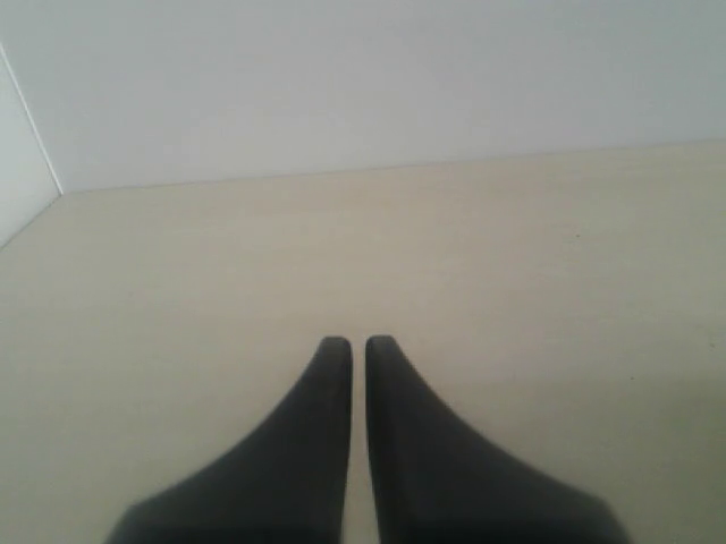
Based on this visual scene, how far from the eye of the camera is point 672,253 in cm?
47.8

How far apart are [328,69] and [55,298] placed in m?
0.353

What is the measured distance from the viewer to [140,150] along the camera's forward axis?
672 millimetres

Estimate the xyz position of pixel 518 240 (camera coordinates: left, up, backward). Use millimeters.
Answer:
(-146, 6, -516)

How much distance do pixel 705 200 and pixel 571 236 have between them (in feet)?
0.496

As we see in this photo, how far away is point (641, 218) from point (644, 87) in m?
0.174

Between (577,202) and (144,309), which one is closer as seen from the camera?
(144,309)

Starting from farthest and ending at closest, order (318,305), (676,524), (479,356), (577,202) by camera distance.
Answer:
(577,202), (318,305), (479,356), (676,524)

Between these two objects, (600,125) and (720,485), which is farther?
(600,125)

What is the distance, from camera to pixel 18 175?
25.05 inches

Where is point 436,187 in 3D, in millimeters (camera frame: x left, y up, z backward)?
(-85, 67, -631)

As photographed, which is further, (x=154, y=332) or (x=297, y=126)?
(x=297, y=126)

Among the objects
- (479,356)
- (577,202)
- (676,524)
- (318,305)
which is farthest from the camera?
(577,202)

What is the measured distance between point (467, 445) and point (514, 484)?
0.013 metres

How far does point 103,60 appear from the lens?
60.8 cm

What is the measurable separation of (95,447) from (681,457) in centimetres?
34.4

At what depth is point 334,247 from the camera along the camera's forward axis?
0.537m

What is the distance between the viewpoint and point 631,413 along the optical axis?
33.8 centimetres

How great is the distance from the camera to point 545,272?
47.0cm

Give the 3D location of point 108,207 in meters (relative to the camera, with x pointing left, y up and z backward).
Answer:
(0.299, 0.046, -0.667)

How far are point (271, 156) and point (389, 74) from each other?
17.3 centimetres

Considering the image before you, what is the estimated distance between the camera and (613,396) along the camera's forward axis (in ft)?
1.150

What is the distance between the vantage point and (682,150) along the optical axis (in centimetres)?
65.4
